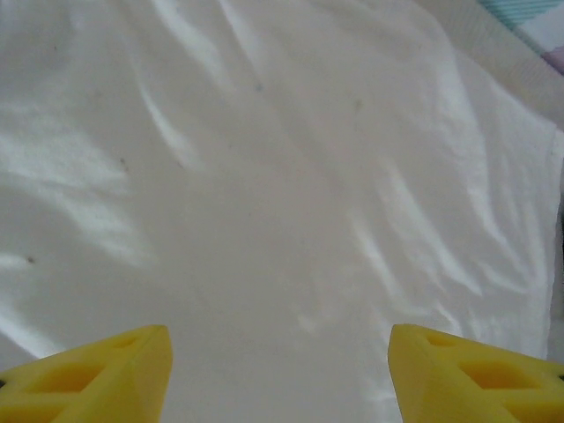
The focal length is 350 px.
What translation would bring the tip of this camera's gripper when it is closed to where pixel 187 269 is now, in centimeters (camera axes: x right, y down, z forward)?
(-5.5, -0.1, 11.5)

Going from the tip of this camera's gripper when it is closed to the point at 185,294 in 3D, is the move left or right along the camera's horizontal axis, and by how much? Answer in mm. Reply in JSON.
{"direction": "left", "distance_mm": 55}

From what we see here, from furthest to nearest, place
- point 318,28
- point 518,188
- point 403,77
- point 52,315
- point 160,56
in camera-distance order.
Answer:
point 518,188 > point 403,77 > point 318,28 > point 160,56 > point 52,315

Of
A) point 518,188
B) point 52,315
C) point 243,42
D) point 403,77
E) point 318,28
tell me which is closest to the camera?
point 52,315

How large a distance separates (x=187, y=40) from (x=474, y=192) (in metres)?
0.325

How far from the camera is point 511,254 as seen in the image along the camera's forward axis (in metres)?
0.403

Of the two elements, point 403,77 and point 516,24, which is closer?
point 403,77

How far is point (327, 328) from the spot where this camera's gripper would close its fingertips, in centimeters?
17.6

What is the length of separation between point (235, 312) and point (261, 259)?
3.8 centimetres

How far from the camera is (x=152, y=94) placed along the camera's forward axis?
0.206 meters

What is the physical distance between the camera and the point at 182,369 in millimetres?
201

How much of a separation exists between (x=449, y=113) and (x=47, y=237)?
372 millimetres

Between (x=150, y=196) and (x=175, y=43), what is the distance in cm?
9.8

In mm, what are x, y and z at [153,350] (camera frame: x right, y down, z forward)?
(-29, 33, 82)

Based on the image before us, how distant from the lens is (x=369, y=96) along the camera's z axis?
0.301 m

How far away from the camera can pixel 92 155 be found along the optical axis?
0.187 m

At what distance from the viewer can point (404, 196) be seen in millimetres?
314

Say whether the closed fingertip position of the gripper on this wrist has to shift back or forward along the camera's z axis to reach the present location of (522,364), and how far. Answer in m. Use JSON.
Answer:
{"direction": "back", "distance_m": 0.025}

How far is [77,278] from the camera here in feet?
0.585

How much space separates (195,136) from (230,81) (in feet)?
0.157

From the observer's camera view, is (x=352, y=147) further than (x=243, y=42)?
Yes

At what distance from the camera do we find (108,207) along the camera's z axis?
0.189 metres

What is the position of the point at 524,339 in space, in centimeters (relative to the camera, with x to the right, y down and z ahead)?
(29.2, 15.0, 40.3)

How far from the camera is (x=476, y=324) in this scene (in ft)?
1.166

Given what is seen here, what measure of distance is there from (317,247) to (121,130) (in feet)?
0.502

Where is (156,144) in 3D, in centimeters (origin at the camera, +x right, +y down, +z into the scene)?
(-7.2, -4.0, 20.5)

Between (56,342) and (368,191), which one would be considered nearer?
(56,342)
